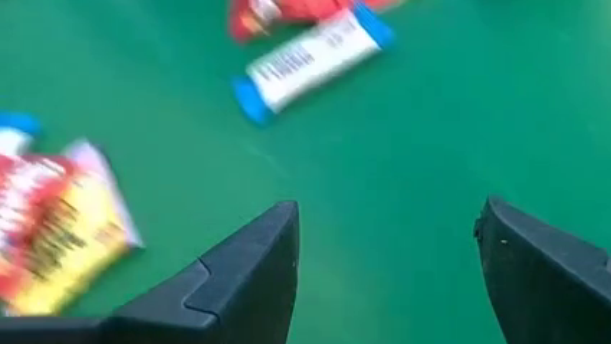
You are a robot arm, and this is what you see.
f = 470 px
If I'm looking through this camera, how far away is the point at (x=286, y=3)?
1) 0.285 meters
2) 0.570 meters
1)
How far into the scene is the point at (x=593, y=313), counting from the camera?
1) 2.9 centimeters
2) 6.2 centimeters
2)
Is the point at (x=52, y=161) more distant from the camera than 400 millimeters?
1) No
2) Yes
1)
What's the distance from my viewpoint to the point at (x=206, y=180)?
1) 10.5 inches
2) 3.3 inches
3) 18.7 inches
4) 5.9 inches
1)
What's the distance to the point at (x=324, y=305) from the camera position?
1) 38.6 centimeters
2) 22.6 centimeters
2)
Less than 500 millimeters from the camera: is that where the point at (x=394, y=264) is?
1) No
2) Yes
2)
